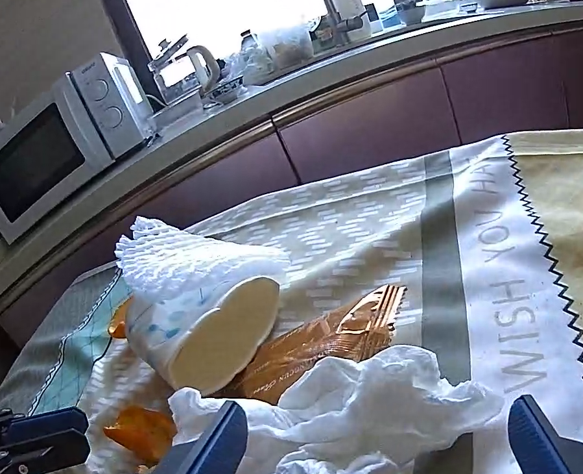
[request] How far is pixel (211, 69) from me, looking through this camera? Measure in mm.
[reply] 1056 mm.
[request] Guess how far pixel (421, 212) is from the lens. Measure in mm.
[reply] 253 mm.
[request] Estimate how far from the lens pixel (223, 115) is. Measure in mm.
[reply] 667 mm.
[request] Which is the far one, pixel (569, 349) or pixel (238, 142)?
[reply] Pixel (238, 142).
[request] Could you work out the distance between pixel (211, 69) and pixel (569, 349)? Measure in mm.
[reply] 1120 mm.
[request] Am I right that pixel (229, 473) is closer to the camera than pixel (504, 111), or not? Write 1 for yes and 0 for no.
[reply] 1
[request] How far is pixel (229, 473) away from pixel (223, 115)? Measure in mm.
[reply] 643 mm.
